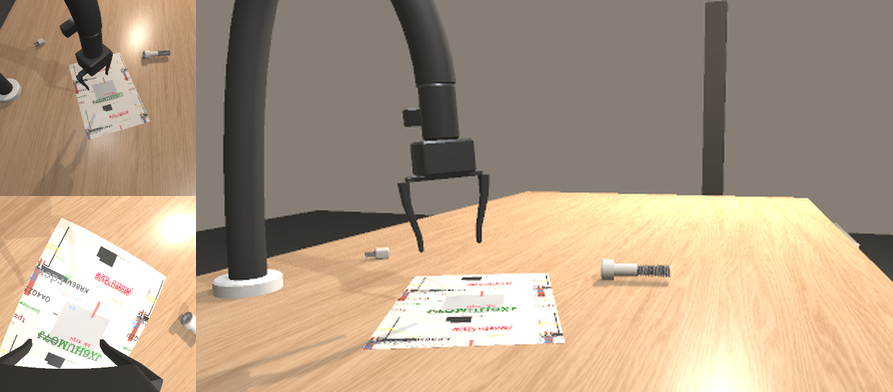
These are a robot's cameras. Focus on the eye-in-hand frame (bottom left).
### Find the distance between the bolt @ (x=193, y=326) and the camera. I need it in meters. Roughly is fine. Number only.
0.26

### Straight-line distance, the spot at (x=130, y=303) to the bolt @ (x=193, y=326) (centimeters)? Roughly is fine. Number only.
15

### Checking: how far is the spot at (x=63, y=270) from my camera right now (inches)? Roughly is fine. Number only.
9

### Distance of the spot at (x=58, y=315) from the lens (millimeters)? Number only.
226

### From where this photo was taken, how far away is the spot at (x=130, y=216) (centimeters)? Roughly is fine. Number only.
24

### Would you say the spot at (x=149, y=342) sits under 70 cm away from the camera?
Yes

